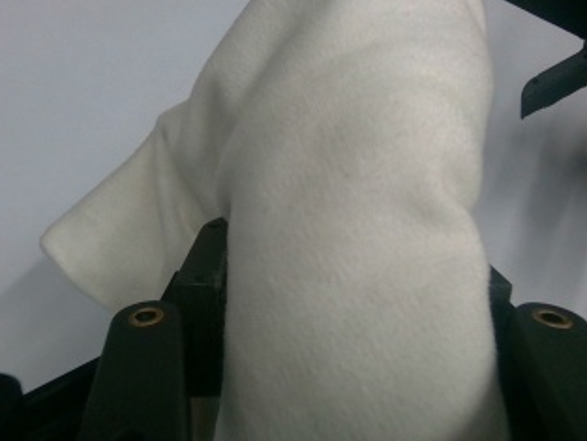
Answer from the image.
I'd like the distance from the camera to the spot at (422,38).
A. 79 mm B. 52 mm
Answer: A. 79 mm
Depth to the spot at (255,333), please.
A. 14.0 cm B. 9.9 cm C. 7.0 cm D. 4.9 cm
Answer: C. 7.0 cm
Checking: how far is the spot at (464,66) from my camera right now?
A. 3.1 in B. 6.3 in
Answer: A. 3.1 in
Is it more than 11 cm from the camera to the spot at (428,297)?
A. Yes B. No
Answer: B. No
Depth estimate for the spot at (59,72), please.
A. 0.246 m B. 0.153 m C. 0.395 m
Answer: A. 0.246 m
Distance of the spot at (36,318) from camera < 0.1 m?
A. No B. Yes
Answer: A. No
